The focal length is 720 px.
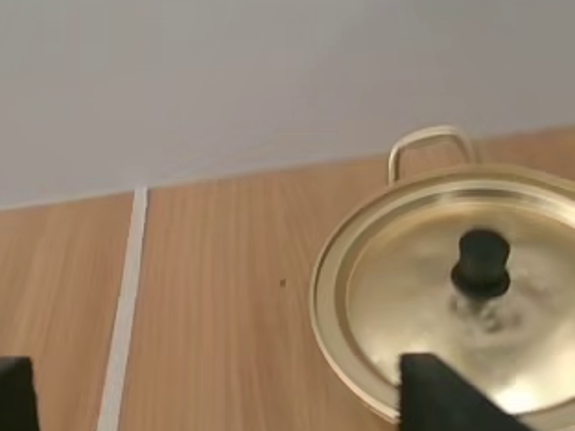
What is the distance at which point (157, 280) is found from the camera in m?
0.487

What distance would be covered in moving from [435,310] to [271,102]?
0.226m

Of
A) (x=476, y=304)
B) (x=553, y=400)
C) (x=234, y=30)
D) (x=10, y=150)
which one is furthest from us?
(x=10, y=150)

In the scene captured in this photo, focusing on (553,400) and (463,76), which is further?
(463,76)

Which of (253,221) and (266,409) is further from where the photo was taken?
(253,221)

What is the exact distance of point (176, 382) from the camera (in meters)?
0.422

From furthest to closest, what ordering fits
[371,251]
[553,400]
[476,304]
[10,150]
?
[10,150]
[371,251]
[476,304]
[553,400]

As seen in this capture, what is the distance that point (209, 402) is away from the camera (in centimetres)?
40.8

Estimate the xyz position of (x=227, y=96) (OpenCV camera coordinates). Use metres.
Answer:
(-0.042, -0.084, 0.504)

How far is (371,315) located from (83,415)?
0.601ft

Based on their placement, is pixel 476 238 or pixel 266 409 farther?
pixel 266 409

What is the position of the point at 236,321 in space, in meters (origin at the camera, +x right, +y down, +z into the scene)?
(-0.032, 0.066, 0.451)

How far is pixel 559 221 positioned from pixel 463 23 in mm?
163

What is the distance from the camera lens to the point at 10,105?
504 mm

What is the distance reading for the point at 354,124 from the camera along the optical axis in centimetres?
52.4

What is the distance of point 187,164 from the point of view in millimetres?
546

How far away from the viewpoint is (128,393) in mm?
421

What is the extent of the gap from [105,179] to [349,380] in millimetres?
304

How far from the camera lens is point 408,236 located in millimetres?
380

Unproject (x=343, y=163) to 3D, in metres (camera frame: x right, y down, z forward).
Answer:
(0.043, -0.040, 0.551)

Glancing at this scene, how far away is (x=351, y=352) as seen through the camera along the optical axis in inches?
13.09

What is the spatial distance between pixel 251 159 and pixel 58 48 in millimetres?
159

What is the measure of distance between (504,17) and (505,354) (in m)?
0.247
